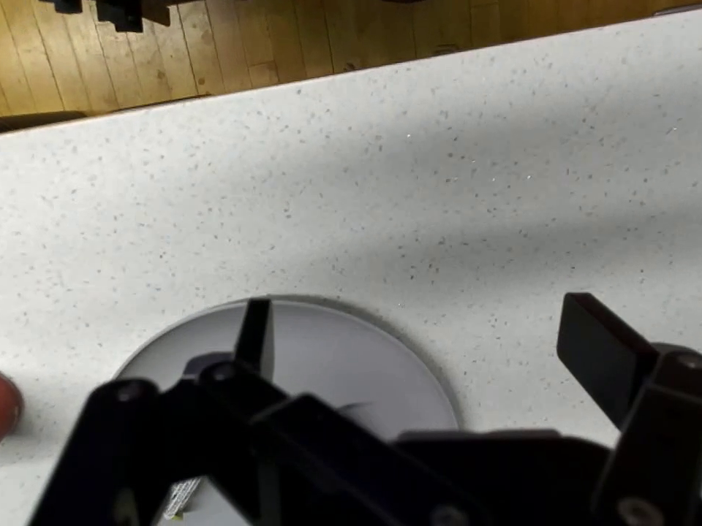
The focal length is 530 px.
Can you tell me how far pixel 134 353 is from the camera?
342mm

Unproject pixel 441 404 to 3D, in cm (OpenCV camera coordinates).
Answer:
(6.3, 9.9, 38.1)

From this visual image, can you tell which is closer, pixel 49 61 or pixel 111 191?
pixel 111 191

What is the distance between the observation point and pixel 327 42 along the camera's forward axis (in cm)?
110.9

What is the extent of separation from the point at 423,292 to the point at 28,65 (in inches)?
44.07

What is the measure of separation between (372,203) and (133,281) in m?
0.165

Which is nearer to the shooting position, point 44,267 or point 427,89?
point 427,89

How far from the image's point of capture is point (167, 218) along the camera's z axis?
33.0cm

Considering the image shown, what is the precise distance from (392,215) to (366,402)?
0.456 ft

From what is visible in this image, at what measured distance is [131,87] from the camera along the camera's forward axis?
1116mm

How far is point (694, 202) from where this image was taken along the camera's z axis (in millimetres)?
350

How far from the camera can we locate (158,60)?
1.100 meters

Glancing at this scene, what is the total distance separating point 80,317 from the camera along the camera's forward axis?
1.149ft

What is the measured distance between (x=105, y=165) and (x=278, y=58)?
88.1cm

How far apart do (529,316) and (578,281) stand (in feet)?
0.127

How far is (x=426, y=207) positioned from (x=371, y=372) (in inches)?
4.80

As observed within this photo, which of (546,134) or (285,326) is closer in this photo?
(546,134)

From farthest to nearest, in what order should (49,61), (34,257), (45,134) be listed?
(49,61)
(34,257)
(45,134)

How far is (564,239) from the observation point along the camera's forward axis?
1.159ft

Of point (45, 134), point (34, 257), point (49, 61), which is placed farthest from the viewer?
point (49, 61)

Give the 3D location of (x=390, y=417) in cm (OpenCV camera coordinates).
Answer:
(2.8, 11.2, 39.1)

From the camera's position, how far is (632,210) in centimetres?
34.9

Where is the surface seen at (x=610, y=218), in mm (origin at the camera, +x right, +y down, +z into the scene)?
(164, -28, 350)
